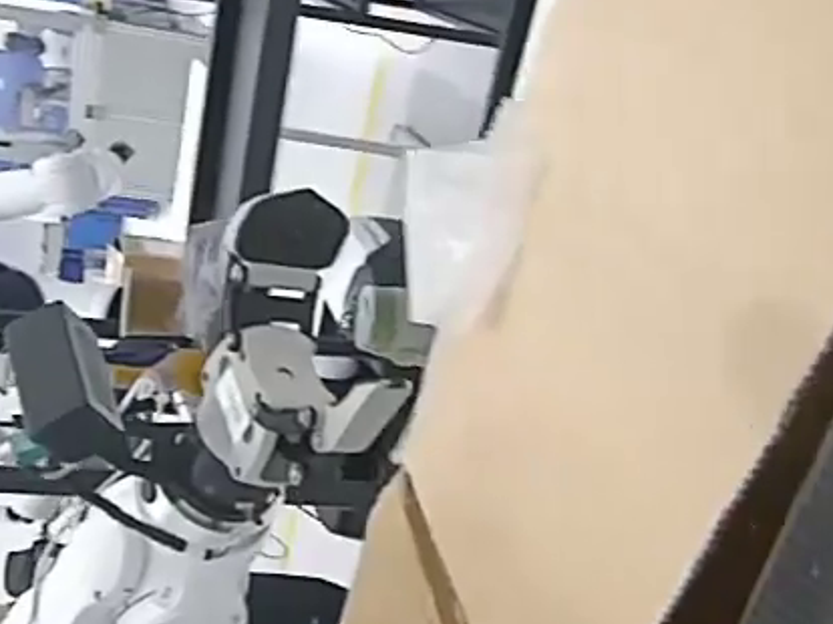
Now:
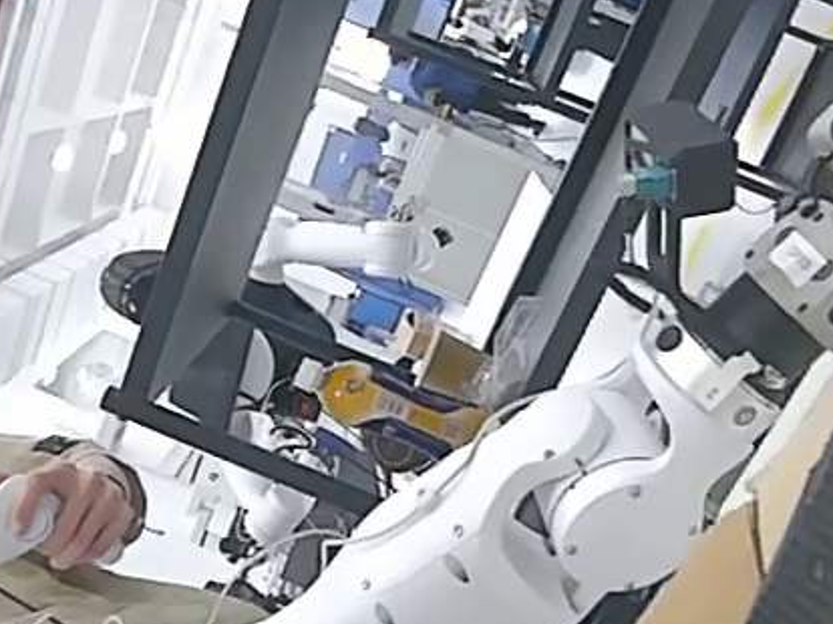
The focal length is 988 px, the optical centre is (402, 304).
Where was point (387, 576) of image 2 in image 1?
[88, 581]
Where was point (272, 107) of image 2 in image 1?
out of view
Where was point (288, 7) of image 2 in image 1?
out of view
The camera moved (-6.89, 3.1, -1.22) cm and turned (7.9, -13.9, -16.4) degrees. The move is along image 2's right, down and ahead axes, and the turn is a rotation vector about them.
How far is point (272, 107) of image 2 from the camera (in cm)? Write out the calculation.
Match in image 1: out of view, so can't triangulate
Depth: about 86.5 cm
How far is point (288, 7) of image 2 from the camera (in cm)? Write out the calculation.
Match in image 1: out of view, so can't triangulate
Depth: about 78.8 cm
